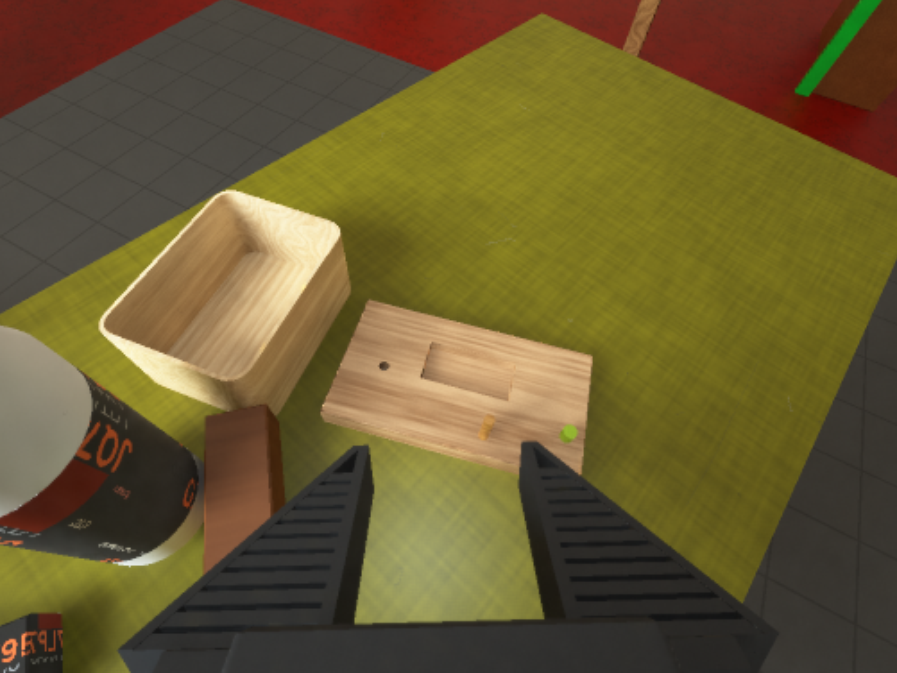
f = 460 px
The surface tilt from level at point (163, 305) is 90°.
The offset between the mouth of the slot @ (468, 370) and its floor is 0.007m.
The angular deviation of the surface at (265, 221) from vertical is 0°.
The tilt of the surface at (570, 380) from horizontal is 0°.
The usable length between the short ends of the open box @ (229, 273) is 0.084m.
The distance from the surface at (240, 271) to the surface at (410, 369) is 0.112m.
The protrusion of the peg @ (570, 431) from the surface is 0.006m.
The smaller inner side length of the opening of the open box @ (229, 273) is 0.062m.
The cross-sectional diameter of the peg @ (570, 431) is 0.006m.
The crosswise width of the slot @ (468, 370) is 0.020m.
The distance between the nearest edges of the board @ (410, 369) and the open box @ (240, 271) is 0.015m.
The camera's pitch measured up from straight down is 31°.
